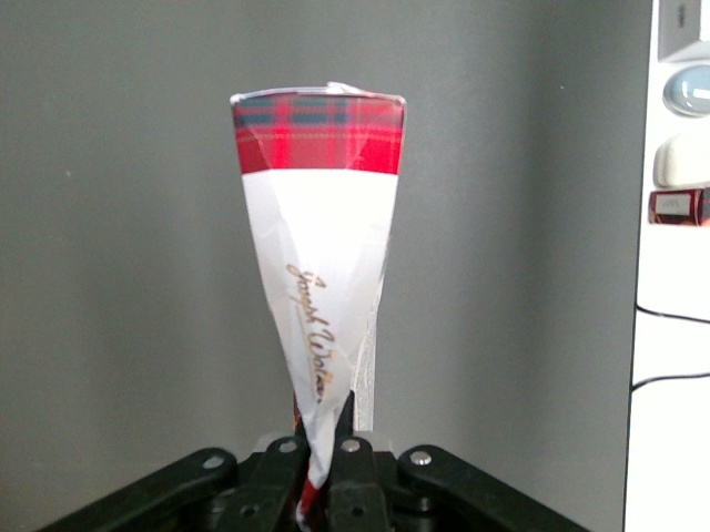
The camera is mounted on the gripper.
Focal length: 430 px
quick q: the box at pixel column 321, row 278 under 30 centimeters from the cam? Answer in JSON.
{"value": true}
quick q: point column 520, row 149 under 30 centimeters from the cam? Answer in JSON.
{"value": false}
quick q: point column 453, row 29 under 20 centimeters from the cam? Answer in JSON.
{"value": false}
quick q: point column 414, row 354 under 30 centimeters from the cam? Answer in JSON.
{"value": false}
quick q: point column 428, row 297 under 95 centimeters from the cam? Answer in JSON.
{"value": true}
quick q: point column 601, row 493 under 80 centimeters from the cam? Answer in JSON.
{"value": true}
